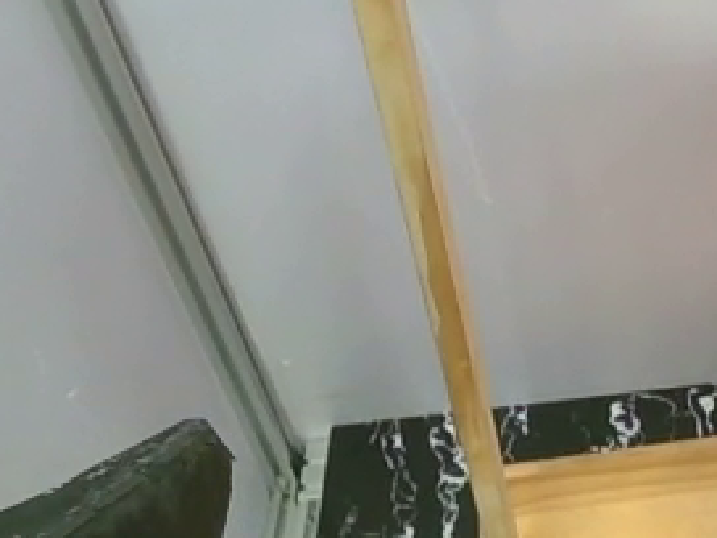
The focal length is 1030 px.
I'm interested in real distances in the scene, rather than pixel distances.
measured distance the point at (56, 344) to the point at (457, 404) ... 9.7 inches
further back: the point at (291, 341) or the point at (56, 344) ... the point at (291, 341)
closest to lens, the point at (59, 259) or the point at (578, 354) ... the point at (59, 259)
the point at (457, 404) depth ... 22.9 inches
